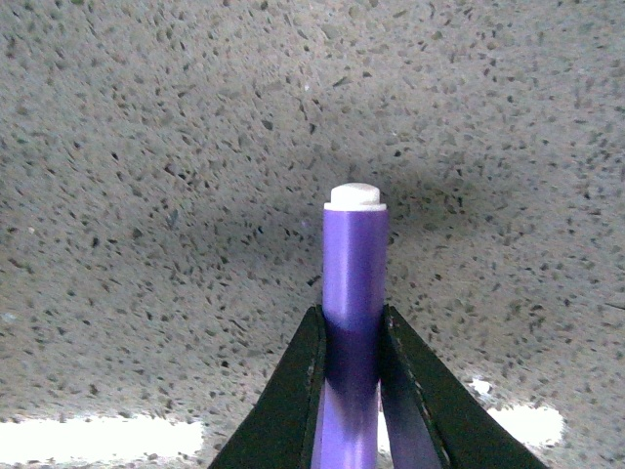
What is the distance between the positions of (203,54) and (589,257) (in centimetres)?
11.8

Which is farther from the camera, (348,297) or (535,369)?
(535,369)

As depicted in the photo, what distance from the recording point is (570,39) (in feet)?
0.333

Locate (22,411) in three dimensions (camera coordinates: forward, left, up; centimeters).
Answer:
(10.5, 7.9, -4.7)

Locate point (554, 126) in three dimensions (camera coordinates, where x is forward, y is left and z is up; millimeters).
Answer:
(104, -65, 31)

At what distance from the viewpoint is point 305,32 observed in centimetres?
9.8

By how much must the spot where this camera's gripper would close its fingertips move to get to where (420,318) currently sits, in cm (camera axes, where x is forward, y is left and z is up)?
(0.5, -2.1, 0.0)

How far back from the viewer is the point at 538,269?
0.109 m

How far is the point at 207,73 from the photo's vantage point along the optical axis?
0.098 meters

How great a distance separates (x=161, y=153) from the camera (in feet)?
0.328

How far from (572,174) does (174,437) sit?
132 mm

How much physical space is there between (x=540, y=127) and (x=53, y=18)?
0.421 feet

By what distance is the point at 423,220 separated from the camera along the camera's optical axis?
10.5 cm

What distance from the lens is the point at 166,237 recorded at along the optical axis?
0.103 m

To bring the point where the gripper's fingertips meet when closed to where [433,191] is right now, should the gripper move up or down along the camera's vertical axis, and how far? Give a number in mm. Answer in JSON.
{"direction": "up", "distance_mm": 35}

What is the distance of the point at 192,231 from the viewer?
0.337ft

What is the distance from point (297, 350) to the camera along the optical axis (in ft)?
0.263

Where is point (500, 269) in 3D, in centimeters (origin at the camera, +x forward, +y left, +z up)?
(10.8, -5.2, -0.8)

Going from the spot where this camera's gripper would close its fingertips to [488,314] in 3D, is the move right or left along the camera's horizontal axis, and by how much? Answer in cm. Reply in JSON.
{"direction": "right", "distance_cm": 4.1}

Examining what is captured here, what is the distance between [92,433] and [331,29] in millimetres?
126

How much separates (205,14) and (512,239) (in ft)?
0.328

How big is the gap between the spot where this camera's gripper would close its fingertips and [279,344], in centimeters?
1.9
